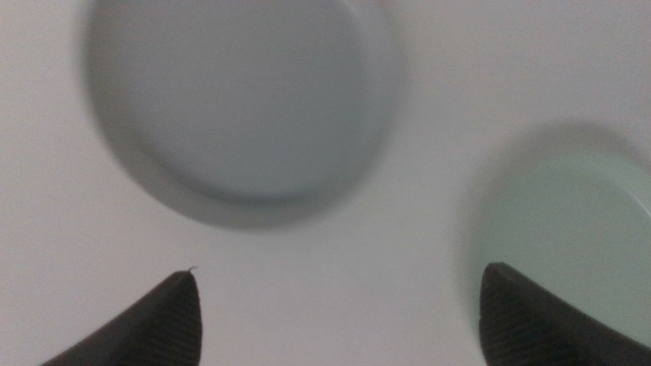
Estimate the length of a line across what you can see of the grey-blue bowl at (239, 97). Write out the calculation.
Physical size ≈ 18.3 cm
Opposite edges: (95, 114), (393, 114)
Apparent size = 393 - 95 = 298 px
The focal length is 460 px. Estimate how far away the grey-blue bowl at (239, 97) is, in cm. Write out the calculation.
Distance = focal length × physical size / apparent size = 460 × 18.3 / 298 = 28.2 cm
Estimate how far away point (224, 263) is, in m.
0.283
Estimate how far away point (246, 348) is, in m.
0.285
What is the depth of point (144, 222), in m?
0.275
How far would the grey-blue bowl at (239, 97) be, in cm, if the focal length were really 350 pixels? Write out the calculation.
Distance = focal length × physical size / apparent size = 350 × 18.3 / 298 = 21.5 cm
